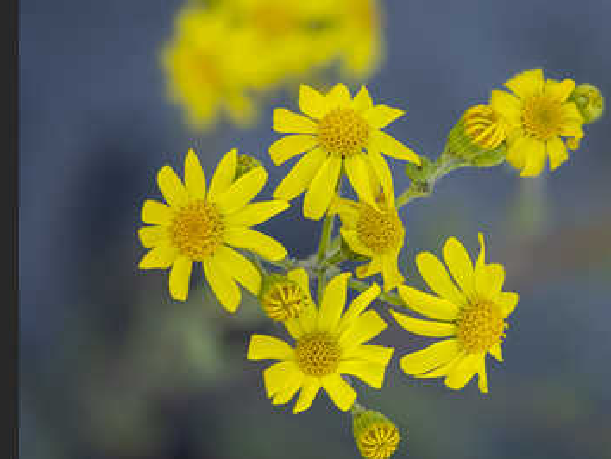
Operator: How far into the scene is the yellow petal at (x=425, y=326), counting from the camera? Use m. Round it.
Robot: Looks like 0.14 m.
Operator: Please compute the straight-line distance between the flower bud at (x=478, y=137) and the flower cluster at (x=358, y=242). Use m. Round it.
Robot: Roughly 0.02 m.
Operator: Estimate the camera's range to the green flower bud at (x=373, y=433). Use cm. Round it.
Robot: Around 14 cm.
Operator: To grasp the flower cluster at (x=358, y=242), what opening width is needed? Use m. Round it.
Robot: About 0.07 m, judging by the image.
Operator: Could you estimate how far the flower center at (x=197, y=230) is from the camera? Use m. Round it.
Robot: Looks like 0.13 m.
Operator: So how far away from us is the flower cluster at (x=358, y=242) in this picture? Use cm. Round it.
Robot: 13 cm, roughly.
